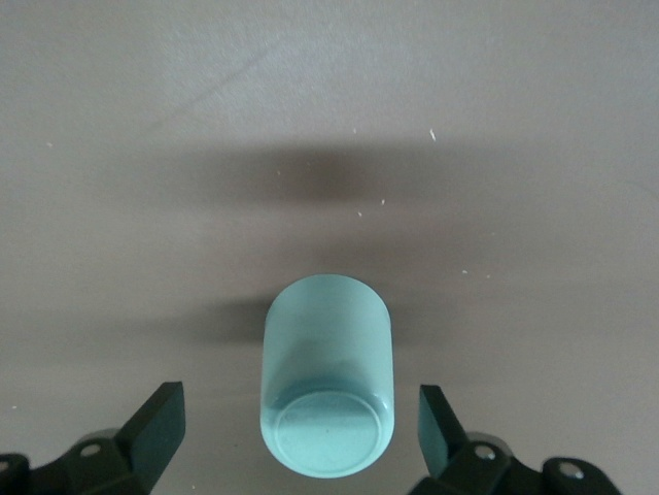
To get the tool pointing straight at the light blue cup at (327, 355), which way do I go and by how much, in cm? 0.9 cm to the right and 1.5 cm up, roughly.
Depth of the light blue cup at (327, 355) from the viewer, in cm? Around 16.7 cm.
